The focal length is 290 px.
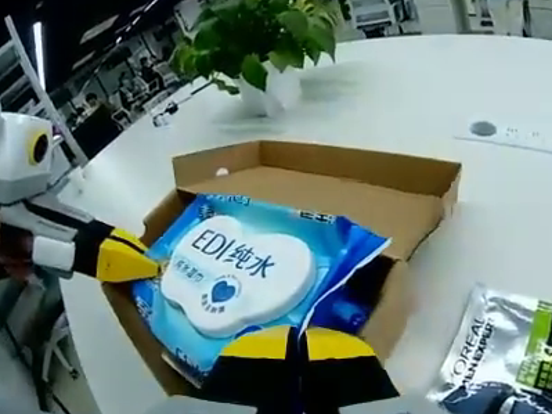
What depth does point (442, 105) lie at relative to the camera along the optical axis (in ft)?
1.366

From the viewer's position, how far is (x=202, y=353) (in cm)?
13.9

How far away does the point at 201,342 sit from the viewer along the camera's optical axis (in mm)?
141

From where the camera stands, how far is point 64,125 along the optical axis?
1.624 metres

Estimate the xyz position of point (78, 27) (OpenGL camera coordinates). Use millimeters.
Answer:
(-3911, 3384, -3849)

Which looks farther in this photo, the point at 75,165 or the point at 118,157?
the point at 75,165

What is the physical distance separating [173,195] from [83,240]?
0.610ft

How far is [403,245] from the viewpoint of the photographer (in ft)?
0.581

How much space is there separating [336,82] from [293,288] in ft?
2.112

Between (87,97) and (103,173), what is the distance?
222.09 inches

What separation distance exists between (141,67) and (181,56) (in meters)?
6.011

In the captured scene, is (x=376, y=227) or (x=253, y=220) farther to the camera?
(x=376, y=227)

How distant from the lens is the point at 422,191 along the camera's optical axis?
11.21 inches

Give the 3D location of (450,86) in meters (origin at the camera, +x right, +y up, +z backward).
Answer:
(0.330, 0.231, -0.452)

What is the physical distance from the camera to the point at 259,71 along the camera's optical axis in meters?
0.494

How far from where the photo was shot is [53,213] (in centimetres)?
19.0
